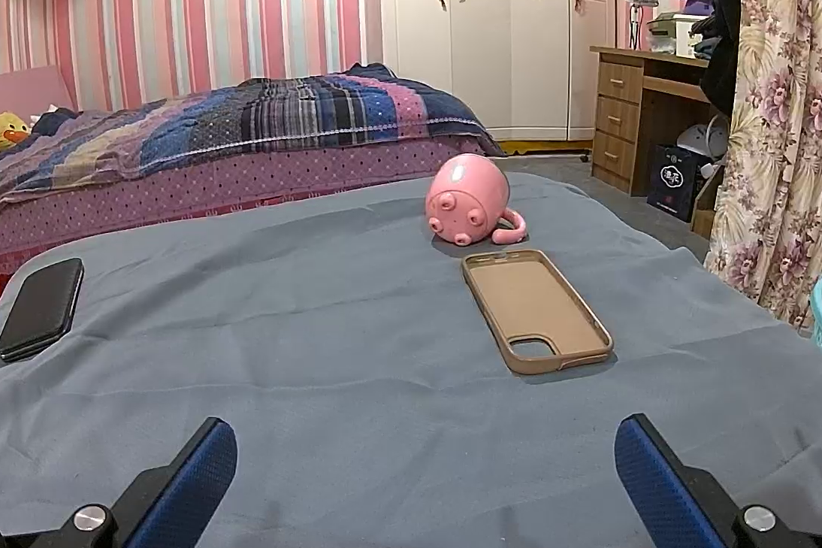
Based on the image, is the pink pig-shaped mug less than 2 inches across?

no

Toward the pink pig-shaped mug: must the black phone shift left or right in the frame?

right

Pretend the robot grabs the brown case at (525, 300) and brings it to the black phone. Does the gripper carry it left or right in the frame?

left

